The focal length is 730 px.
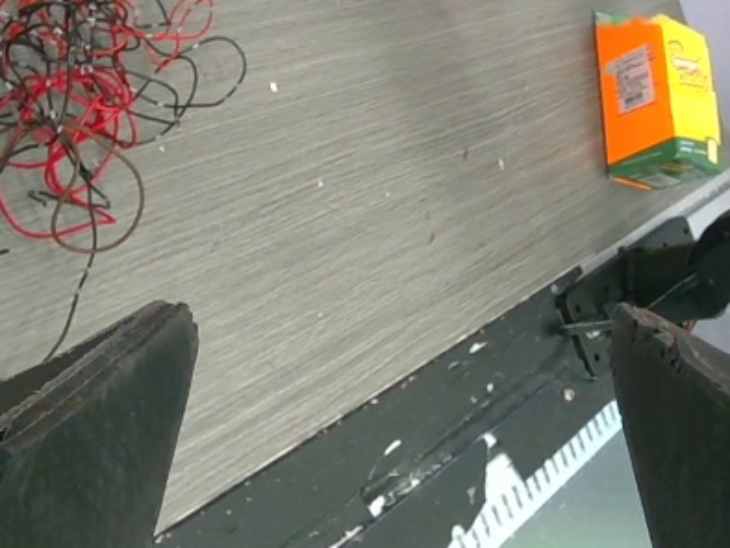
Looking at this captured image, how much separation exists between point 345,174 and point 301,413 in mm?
143

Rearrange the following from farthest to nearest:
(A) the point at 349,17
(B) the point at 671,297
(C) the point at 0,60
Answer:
(B) the point at 671,297
(A) the point at 349,17
(C) the point at 0,60

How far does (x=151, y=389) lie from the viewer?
0.423 ft

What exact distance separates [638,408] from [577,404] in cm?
41.8

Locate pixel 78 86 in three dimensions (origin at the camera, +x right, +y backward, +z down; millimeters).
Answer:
(-138, -356, -91)

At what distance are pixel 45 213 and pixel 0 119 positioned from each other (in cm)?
4.7

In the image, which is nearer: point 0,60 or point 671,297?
point 0,60

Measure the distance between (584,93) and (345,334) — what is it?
32.1 centimetres

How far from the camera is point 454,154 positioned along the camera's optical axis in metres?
0.50

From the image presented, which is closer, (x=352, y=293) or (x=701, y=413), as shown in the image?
(x=701, y=413)

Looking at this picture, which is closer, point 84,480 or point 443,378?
point 84,480

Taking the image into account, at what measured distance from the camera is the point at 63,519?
0.323 feet

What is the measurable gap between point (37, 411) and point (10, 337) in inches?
10.26

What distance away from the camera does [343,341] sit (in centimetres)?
42.6

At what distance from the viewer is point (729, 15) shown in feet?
2.41

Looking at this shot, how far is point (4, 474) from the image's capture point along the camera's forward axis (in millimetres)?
84

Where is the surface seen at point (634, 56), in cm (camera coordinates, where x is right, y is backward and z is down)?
(22.4, -58.1, -18.1)

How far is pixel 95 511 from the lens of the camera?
0.11 metres

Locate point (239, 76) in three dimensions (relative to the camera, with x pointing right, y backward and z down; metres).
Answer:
(-0.070, -0.410, -0.111)

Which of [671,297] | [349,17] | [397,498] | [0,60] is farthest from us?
[671,297]

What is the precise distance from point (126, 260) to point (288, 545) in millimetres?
168

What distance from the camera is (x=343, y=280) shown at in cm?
43.1

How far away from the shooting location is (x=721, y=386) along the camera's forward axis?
0.319ft
